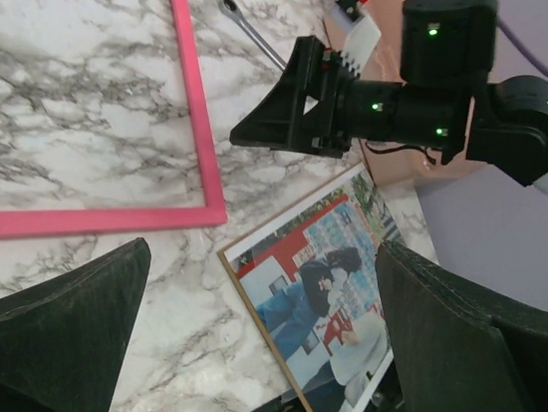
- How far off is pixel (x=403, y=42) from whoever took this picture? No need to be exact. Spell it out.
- Twelve inches
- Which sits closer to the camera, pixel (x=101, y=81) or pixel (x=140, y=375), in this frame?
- Pixel (x=140, y=375)
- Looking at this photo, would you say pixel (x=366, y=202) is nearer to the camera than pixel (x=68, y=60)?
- Nope
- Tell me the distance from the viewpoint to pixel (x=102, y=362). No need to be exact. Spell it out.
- Four inches
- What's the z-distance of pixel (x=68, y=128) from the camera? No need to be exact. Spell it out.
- Sixteen inches
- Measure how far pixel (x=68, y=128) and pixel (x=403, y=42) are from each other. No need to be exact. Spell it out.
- Thirteen inches
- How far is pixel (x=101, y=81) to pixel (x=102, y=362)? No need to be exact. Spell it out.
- Sixteen inches
